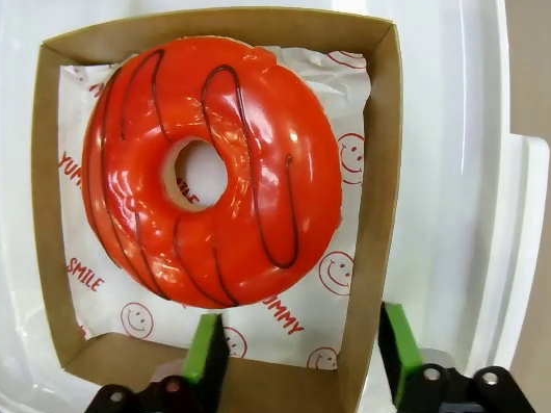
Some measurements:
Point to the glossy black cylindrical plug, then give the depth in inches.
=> I can't answer that: there isn't a glossy black cylindrical plug in the photo.
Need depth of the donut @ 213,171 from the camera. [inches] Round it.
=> 6 inches, roughly.
